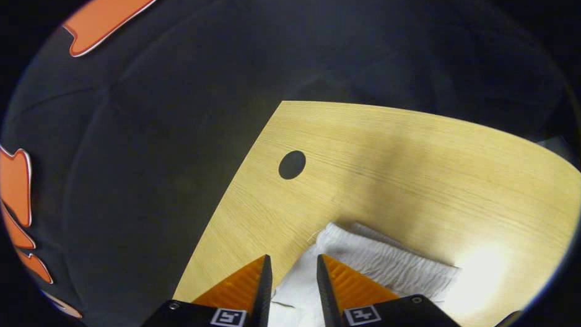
Range to the point at (293, 151)? Roughly is fine. 34 centimetres
Camera distance of the point at (323, 89)? Roughly is fine. 49 centimetres
Range to the point at (322, 213)? Roughly is fine. 24 centimetres
Which is farther from the spot the photo was taken from, the point at (404, 302) or the point at (142, 88)? The point at (142, 88)
Now find how far the point at (323, 89) is from the point at (404, 302). Roughly is fine. 52 centimetres
The point at (126, 243) is how far from the camera? Roughly is fine. 28 centimetres
I want to know how far the point at (142, 88) is from the point at (293, 151). Roughly is fine. 31 centimetres
